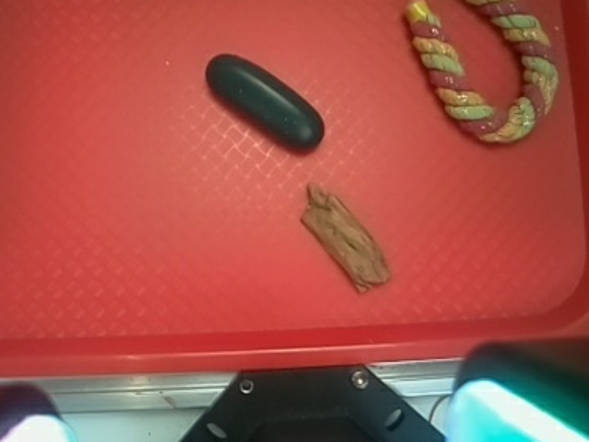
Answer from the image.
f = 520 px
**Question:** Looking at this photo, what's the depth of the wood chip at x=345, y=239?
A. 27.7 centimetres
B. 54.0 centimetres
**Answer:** A.

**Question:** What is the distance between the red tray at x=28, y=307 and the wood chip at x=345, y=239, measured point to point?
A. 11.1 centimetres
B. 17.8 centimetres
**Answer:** B.

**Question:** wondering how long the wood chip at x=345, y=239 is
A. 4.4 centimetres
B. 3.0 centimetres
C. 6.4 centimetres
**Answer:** C.

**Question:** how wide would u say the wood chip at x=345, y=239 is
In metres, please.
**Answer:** 0.023 metres.

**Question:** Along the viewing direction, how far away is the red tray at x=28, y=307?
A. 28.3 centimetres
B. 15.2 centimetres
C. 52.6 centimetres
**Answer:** A.

